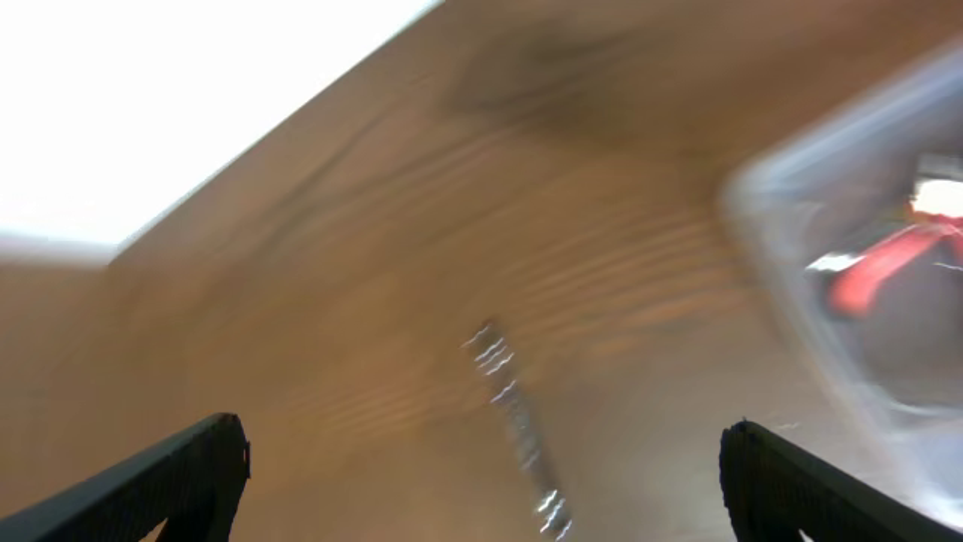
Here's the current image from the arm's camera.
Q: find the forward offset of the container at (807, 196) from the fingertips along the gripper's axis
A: 24.6 centimetres
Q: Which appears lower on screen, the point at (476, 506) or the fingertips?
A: The point at (476, 506)
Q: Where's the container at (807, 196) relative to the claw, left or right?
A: Right
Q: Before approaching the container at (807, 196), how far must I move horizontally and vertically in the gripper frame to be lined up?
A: Right 21.8 centimetres, down 2.6 centimetres
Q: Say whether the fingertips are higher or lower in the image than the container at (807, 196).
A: Lower
